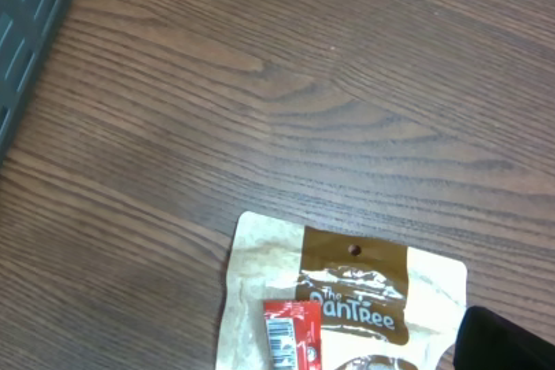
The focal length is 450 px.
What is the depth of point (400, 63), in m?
0.314
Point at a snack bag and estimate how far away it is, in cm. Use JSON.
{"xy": [389, 289], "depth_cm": 27.7}
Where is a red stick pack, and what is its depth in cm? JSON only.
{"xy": [291, 315], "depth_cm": 26.1}
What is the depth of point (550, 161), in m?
0.309
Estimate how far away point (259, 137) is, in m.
0.304
